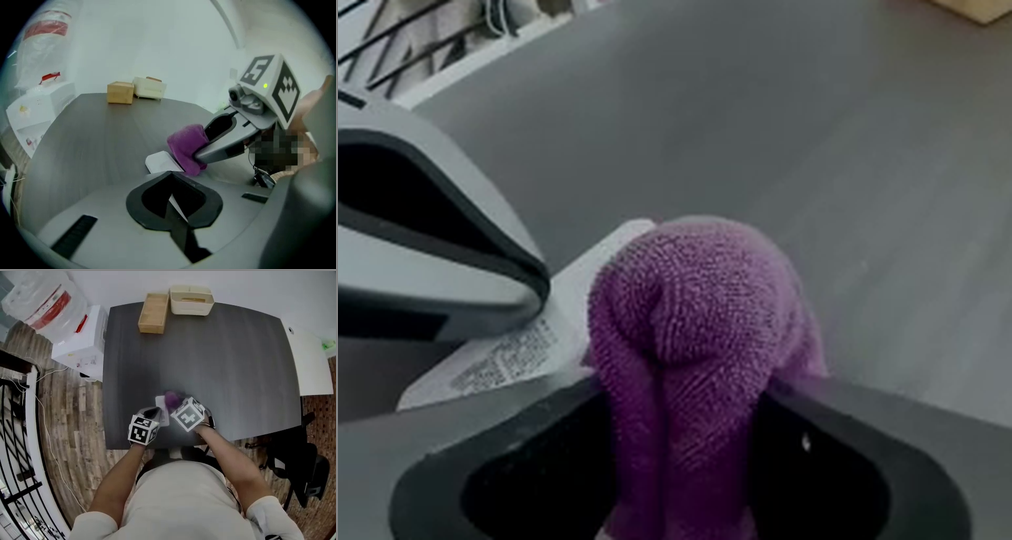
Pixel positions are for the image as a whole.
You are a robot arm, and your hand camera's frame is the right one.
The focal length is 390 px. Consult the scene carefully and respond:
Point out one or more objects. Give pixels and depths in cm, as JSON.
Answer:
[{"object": "cloth", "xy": [695, 357], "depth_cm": 9.4}]

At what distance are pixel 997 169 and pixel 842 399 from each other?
17.8 centimetres

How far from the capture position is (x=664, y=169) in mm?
211

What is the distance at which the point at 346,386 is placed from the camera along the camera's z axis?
0.568 feet

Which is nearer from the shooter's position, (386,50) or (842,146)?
(842,146)

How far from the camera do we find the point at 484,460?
66 mm

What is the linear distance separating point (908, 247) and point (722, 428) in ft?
0.41

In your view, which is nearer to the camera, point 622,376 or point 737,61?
point 622,376

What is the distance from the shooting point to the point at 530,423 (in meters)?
0.08

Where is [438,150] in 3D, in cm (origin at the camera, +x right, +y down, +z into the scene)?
(-9.3, -4.3, 13.6)

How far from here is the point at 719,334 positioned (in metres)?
0.09

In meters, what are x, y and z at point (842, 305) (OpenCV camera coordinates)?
(0.068, 0.016, 0.159)

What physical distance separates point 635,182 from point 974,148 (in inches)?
7.53

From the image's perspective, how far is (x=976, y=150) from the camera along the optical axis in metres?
0.18

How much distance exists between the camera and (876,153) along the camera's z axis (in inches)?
7.55

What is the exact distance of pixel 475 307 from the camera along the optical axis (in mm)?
119

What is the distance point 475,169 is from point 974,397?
0.696 ft

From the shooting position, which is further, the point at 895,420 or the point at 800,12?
the point at 800,12
